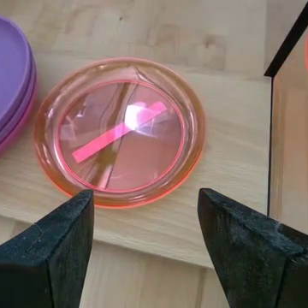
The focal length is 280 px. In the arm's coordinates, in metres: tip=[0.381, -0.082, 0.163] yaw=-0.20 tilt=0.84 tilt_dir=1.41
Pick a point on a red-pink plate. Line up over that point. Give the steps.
Red-pink plate: pixel (120, 128)
Where the gripper would land: (142, 255)
Error right in the picture ≈ -0.017 m
Error up in the picture ≈ 0.115 m
Picture right, in the arm's axes = (cos(yaw), sin(yaw)) = (cos(-0.20), sin(-0.20)) = (0.980, -0.199)
Picture up, in the arm's axes = (-sin(yaw), cos(yaw)) = (0.199, 0.980)
Move = error right · picture right + error up · picture up = -0.017 · (0.980, -0.199) + 0.115 · (0.199, 0.980) = (0.006, 0.116) m
Goal = tip + move = (0.381, -0.082) + (0.006, 0.116) = (0.387, 0.034) m
Length of the move = √(0.006² + 0.116²) = 0.116 m
Lined up already (within 0.02 m)? 0.116 ≥ 0.02, so no
